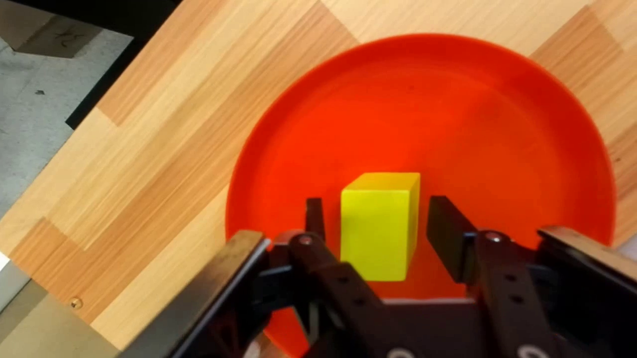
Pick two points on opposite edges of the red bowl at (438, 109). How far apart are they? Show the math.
True size ≈ 17.2 cm
Edge pixels: (238, 157), (613, 175)
Size in the image = √((613 − 238)² + (175 − 157)²) = 375 px
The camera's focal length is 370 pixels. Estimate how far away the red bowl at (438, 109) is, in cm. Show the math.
Depth = focal length × true size ÷ size in the image = 370 × 17.2 ÷ 375 = 17.0 cm
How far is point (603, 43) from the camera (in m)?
0.176
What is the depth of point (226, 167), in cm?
19.5
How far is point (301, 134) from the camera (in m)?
0.186
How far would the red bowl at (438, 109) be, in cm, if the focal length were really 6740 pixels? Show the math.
Depth = focal length × true size ÷ size in the image = 6740 × 17.2 ÷ 375 = 309.1 cm
